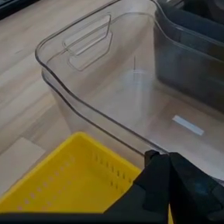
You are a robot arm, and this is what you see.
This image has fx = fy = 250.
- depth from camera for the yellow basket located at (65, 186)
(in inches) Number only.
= 10.5
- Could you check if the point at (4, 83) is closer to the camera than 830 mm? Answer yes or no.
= Yes.
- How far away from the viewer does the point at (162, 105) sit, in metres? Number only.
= 0.367
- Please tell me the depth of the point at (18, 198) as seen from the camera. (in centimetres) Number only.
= 21.8
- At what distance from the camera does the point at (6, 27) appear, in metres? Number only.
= 0.514
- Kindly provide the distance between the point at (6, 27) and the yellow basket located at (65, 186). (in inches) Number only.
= 14.7
